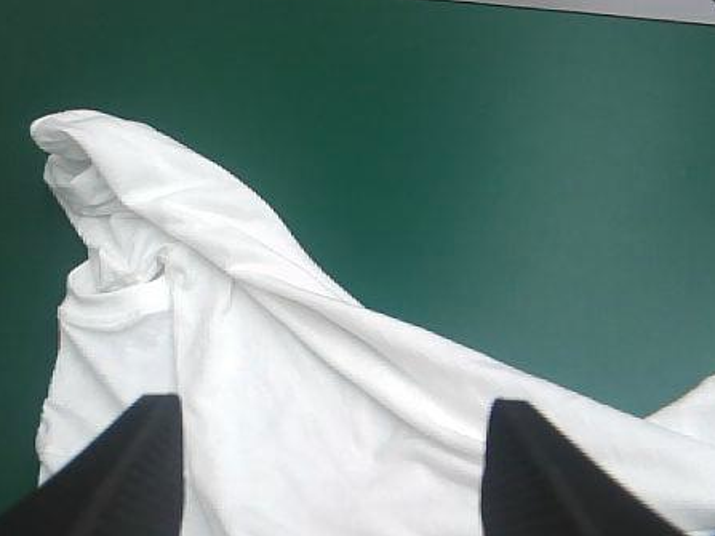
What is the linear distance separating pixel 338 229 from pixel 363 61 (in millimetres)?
168

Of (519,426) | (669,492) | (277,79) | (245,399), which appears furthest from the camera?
(277,79)

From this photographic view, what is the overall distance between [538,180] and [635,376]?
0.16 meters

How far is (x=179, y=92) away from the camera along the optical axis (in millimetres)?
678

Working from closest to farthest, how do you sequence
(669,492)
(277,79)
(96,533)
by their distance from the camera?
(96,533) < (669,492) < (277,79)

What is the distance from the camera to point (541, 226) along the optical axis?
1.772 feet

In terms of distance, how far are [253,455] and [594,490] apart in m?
0.42

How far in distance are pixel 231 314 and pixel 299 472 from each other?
12.6 cm

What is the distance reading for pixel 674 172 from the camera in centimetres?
54.3

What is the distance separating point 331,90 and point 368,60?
4.2 cm

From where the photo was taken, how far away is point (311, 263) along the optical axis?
1.829 ft

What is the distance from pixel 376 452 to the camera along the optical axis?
18.68 inches

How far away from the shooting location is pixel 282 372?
0.52 meters

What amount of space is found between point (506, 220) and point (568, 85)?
0.13 metres

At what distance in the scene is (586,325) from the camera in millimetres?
497

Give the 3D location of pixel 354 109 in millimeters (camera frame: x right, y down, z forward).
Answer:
(-3, -127, 629)

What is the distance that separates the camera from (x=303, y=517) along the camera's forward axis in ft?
1.52

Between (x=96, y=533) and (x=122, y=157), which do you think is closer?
(x=96, y=533)

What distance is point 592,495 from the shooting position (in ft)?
0.30

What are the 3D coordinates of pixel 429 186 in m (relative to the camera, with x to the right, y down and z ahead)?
(0.052, -0.060, 0.575)

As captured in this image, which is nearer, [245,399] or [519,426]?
[519,426]

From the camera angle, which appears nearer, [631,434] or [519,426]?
[519,426]

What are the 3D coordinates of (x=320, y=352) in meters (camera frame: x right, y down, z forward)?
(-0.024, 0.055, 0.510)
